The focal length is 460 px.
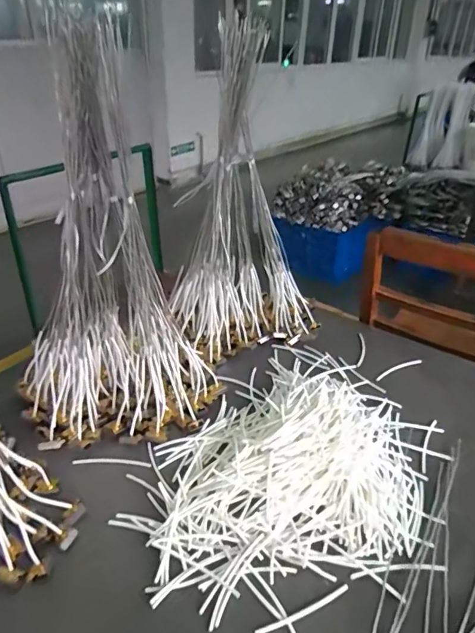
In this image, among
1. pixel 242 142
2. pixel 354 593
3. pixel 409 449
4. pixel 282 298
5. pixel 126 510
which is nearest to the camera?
pixel 354 593

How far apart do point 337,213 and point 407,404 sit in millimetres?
1990

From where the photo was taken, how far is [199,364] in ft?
2.854

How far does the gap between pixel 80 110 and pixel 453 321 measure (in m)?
0.860

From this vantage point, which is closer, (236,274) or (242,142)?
(242,142)

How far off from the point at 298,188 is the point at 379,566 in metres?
2.439

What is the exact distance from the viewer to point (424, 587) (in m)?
0.566

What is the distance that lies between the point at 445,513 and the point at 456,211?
2323 millimetres

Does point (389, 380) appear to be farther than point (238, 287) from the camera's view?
No

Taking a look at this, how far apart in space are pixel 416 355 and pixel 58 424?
723mm

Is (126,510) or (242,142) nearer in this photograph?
(126,510)

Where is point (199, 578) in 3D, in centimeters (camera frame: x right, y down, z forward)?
(-4.7, 32.9, 57.7)

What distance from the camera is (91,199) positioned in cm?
69.4

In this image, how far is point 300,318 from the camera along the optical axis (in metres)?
1.046

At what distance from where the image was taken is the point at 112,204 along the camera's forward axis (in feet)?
2.382

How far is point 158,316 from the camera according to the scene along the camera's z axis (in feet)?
2.571

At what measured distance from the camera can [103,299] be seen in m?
0.816

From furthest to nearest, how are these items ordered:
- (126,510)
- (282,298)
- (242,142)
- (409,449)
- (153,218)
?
(153,218), (282,298), (242,142), (409,449), (126,510)

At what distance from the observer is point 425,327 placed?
4.155 ft

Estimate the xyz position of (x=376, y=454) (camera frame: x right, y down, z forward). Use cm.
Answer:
(21.8, 21.7, 72.4)

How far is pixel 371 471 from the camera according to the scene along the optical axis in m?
0.696

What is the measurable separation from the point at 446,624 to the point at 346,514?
0.161m

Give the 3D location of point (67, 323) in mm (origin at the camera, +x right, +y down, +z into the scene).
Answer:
(-280, 11, 758)
